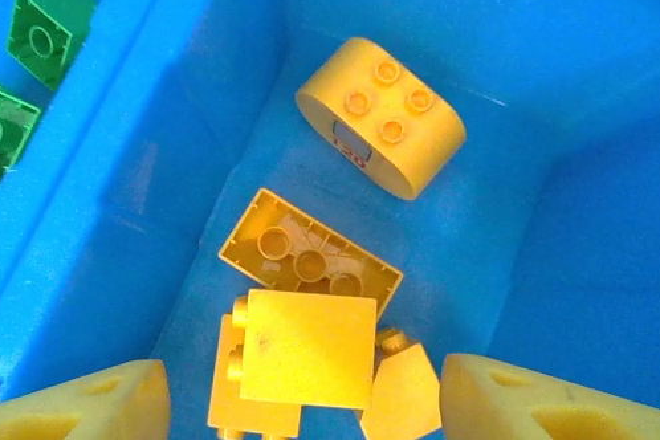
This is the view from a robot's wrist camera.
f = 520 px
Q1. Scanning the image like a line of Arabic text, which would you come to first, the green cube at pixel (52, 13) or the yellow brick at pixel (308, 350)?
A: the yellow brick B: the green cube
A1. A

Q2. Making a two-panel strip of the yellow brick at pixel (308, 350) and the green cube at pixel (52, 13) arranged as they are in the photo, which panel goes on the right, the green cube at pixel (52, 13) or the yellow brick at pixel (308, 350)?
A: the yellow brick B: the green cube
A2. A

